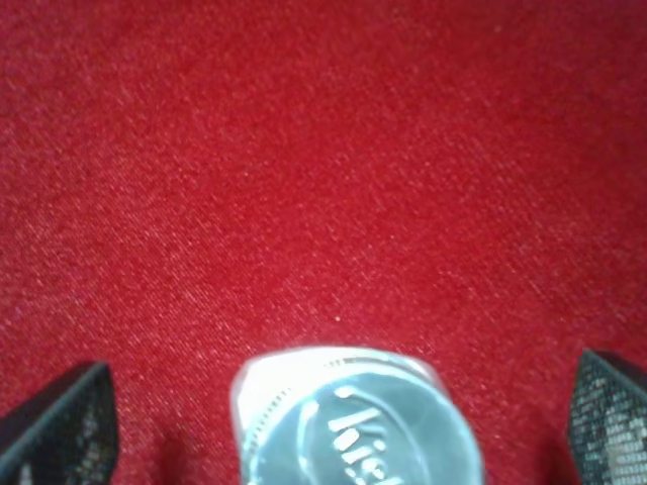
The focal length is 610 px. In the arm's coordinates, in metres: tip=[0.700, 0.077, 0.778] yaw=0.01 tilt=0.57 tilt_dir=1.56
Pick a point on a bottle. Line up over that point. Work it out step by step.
Bottle: pixel (349, 418)
Where the gripper would land: (338, 397)
Gap right in the picture ≈ -0.001 m
Gap up in the picture ≈ 0.000 m
Picture right, in the arm's axes = (cos(yaw), sin(yaw)) = (cos(0.01), sin(0.01)) = (1.000, 0.010)
Picture up, in the arm's axes = (-sin(yaw), cos(yaw)) = (-0.010, 1.000)
Move = gap right × picture right + gap up × picture up = -0.001 × (1.000, 0.010) + 0.000 × (-0.010, 1.000) = (-0.001, 0.000) m
Goal = tip + move = (0.700, 0.077) + (-0.001, 0.000) = (0.699, 0.077) m
Distance to move = √((-0.001)² + 0.000²) = 0.001 m
Lined up before moving (within 0.02 m)? 0.001 < 0.02, so yes
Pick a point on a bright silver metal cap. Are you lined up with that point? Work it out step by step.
Bright silver metal cap: pixel (374, 445)
Where the gripper would land: (338, 397)
Gap right in the picture ≈ 0.002 m
Gap up in the picture ≈ -0.003 m
Picture right, in the arm's axes = (cos(yaw), sin(yaw)) = (cos(0.01), sin(0.01)) = (1.000, 0.010)
Picture up, in the arm's axes = (-sin(yaw), cos(yaw)) = (-0.010, 1.000)
Move = gap right × picture right + gap up × picture up = 0.002 × (1.000, 0.010) + (-0.003) × (-0.010, 1.000) = (0.002, -0.003) m
Goal = tip + move = (0.700, 0.077) + (0.002, -0.003) = (0.702, 0.074) m
Distance to move = √(0.002² + (-0.003)²) = 0.004 m
Lined up (within 0.02 m)? 0.004 < 0.02, so yes
